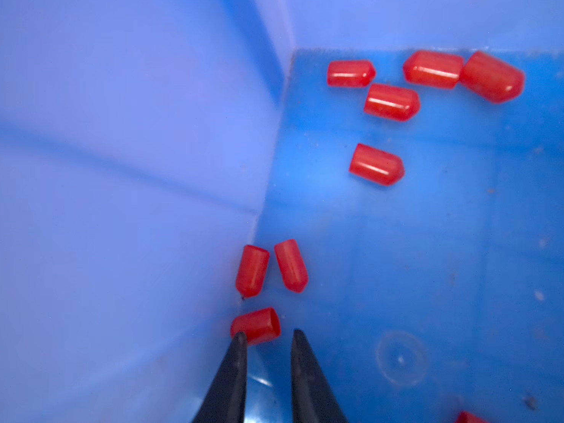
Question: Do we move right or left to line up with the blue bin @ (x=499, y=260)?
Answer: right

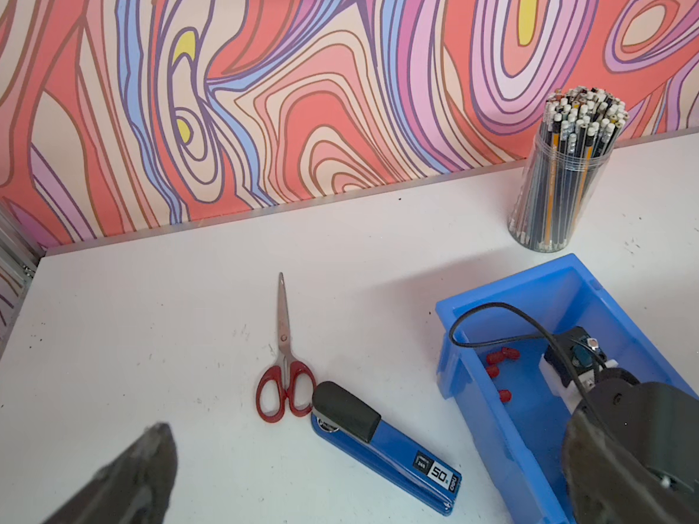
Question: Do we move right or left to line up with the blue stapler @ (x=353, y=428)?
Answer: left

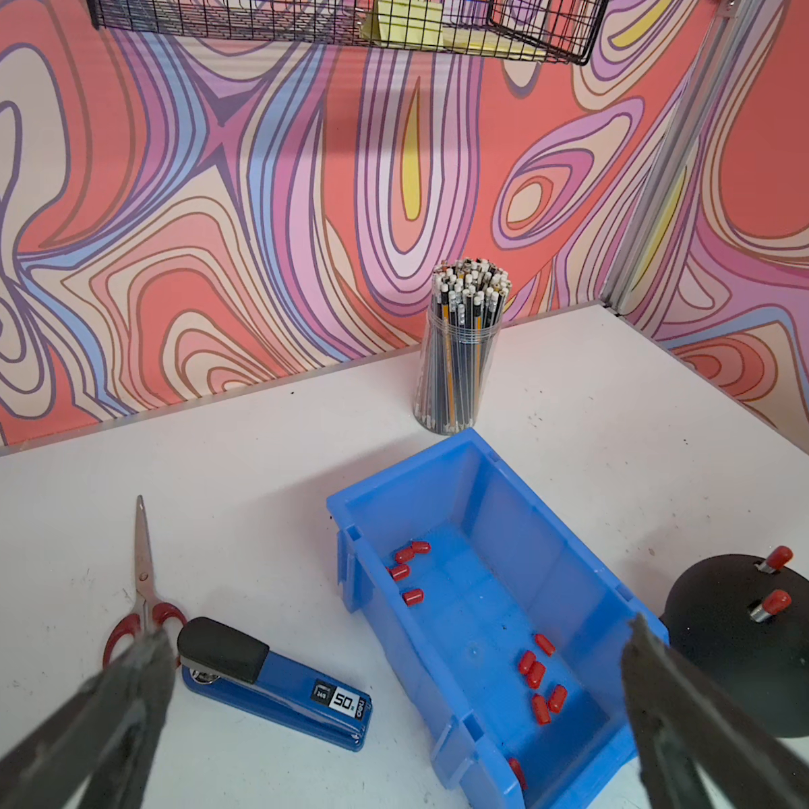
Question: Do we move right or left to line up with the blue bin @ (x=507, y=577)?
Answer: right

